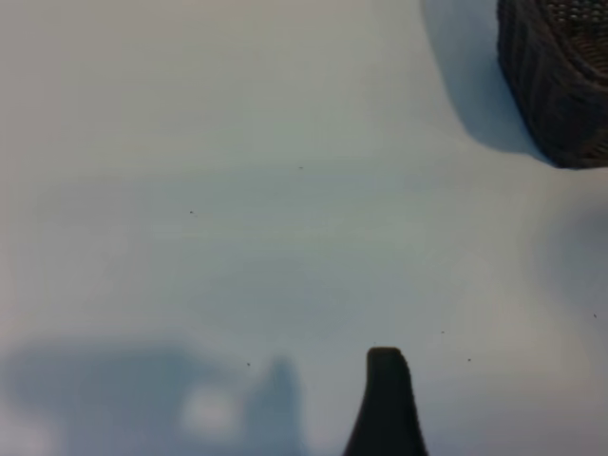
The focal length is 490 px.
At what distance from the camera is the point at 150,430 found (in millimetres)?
200

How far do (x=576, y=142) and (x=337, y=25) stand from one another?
0.532 ft

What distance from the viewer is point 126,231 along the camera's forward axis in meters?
0.24

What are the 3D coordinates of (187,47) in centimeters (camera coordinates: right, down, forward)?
(-7.7, -10.5, 30.9)

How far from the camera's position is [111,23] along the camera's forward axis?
31.9 cm

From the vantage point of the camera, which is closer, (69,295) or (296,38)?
(69,295)

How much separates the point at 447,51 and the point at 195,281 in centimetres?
21.1

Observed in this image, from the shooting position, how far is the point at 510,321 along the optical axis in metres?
0.23

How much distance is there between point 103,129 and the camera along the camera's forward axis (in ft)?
0.91

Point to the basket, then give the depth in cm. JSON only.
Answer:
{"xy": [560, 85], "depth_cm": 23.7}

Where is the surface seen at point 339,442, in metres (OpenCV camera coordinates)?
(0.012, 0.092, 0.200)

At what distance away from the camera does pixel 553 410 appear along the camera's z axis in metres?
0.21

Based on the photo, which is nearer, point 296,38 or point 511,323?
point 511,323

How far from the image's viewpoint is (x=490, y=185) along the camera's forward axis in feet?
0.86

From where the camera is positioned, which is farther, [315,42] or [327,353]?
[315,42]

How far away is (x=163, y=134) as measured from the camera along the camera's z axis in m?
0.28

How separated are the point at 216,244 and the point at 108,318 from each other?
5.8cm

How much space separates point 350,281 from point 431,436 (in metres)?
0.07
